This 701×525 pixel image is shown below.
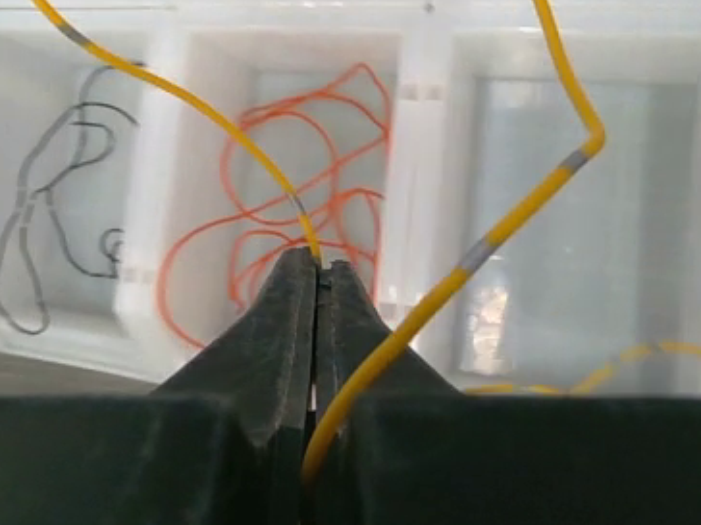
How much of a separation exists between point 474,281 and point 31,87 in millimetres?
261

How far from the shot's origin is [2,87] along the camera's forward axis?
1.264ft

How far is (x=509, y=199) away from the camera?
1.200 ft

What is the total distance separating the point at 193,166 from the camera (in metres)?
0.350

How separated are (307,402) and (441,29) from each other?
0.797 feet

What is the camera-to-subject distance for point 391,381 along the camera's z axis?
0.289ft

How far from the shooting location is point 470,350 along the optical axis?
37.0 centimetres

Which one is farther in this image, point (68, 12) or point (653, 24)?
point (68, 12)

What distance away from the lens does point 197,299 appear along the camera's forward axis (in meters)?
0.364

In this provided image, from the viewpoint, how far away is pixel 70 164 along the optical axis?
1.440 ft

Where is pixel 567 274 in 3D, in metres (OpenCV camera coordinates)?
(0.101, 0.005, 0.358)

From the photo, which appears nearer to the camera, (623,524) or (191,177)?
(623,524)

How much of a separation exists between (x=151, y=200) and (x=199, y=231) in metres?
0.032

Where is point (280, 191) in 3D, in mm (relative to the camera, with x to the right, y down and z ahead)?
(-37, -38, 399)

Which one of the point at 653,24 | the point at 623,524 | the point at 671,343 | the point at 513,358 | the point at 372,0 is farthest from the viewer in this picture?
the point at 513,358

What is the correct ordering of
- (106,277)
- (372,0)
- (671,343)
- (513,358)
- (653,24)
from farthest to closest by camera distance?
(106,277), (513,358), (671,343), (372,0), (653,24)

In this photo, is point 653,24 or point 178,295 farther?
point 178,295

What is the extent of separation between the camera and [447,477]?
34mm

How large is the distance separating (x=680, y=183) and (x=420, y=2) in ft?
0.478

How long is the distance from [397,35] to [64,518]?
0.295m

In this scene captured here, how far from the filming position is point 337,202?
15.32 inches

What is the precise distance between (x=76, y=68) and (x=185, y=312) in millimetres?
177

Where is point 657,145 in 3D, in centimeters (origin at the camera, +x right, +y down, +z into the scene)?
(14.1, -5.4, 34.6)
